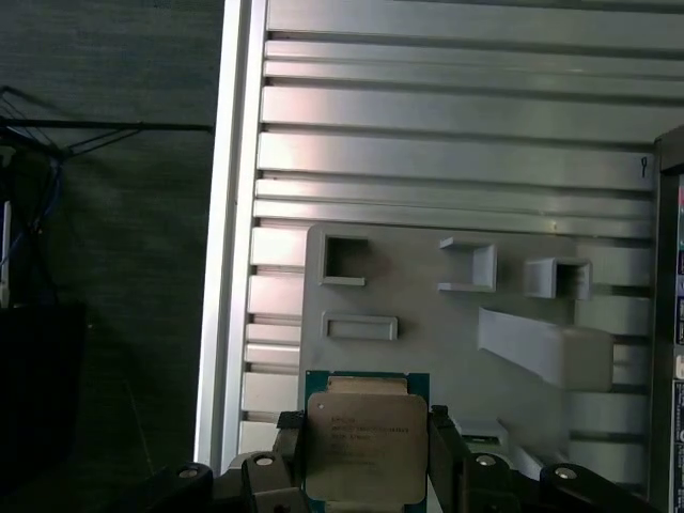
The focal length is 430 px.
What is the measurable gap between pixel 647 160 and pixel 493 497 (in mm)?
363

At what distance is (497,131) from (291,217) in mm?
185

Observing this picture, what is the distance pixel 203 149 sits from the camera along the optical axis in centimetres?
122.1

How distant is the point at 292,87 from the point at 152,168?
3.314 feet

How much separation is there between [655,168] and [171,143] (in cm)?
118.9

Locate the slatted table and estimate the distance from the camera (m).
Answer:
(449, 108), 0.352 m

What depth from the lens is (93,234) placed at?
1216 mm

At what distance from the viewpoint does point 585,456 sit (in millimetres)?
340

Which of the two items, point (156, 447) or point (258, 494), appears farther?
point (156, 447)

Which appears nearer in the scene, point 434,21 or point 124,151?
point 434,21

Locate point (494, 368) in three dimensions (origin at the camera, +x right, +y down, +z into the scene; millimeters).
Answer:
(123, 85, 337)

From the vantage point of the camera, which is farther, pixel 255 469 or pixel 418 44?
pixel 418 44

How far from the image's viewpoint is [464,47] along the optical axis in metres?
0.355

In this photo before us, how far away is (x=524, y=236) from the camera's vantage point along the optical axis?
34.1cm

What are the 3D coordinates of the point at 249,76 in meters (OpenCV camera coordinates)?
(-0.076, -0.156, 0.356)

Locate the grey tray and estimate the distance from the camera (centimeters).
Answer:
(429, 322), 33.9 centimeters

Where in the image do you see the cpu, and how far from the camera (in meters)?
(363, 444), 0.149 meters

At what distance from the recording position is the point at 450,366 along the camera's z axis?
33.7cm

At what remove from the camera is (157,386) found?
1.188 metres

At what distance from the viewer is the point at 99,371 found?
3.908 feet
